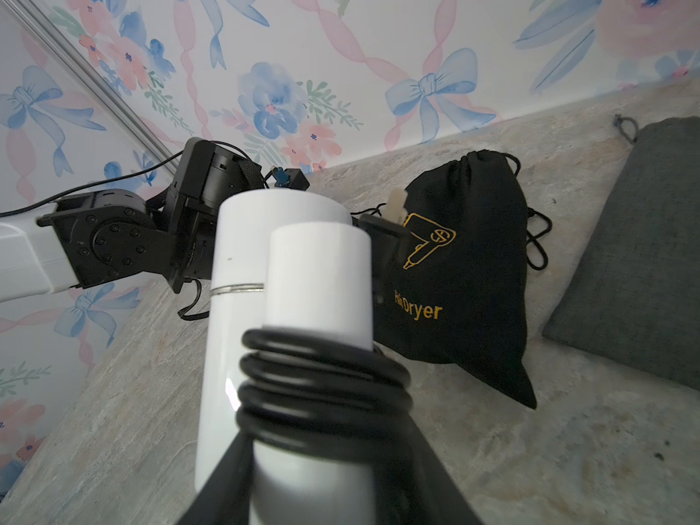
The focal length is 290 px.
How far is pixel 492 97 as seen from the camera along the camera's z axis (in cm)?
44.9

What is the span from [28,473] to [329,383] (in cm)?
82.5

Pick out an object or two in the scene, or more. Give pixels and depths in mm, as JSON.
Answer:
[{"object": "white hair dryer", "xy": [317, 277], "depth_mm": 79}, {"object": "grey pouch", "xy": [680, 254], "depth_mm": 273}]

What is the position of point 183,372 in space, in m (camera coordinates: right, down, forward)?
(-0.293, 0.180, 0.498)

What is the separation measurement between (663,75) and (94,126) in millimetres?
1047

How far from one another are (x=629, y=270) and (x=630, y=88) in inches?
10.26

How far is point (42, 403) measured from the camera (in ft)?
1.92

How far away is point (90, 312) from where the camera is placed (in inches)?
25.97

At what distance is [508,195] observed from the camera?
31.9cm

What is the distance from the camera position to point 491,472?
0.26 m

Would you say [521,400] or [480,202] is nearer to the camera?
[521,400]

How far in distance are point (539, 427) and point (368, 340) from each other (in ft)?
0.87

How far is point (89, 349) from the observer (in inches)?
25.80

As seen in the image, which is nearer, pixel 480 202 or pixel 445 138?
pixel 480 202

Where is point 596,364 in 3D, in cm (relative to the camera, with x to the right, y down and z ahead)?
(21.5, 8.3, 27.1)

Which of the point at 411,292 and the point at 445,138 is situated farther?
the point at 445,138

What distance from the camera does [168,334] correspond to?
23.06 inches

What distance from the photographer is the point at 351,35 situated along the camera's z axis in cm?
45.7
